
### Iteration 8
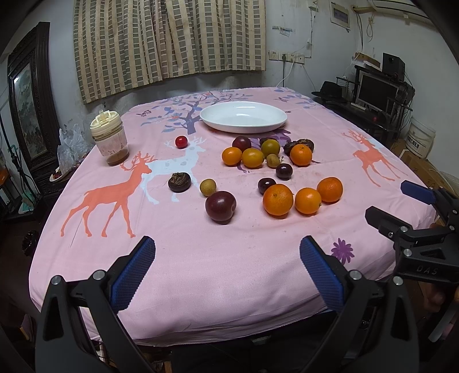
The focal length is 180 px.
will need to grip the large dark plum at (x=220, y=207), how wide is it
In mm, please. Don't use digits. forty millimetres
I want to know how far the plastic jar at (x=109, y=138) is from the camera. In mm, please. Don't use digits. three hundred twenty-two millimetres

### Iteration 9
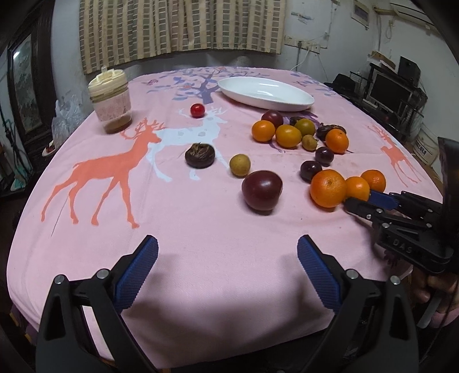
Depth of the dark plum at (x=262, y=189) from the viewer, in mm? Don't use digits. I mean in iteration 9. one hundred fifty-eight millimetres
